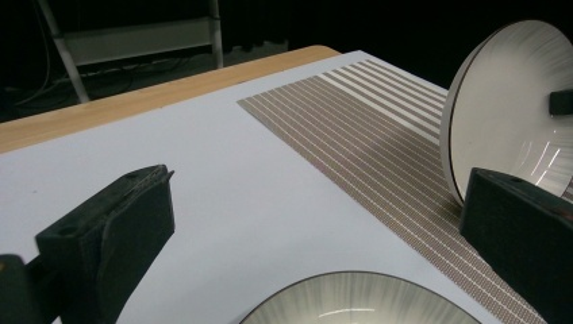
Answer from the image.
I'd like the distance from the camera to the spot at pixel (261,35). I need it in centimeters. Approximately 178.2cm
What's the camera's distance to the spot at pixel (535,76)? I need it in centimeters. Approximately 27.8cm
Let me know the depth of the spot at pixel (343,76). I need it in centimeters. Approximately 47.3cm
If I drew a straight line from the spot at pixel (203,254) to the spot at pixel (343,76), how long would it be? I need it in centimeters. Approximately 36.0cm
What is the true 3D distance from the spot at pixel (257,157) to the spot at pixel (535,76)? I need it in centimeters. Approximately 28.3cm
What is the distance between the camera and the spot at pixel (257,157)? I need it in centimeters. Approximately 31.6cm
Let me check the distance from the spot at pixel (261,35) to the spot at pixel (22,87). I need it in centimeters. Approximately 122.0cm
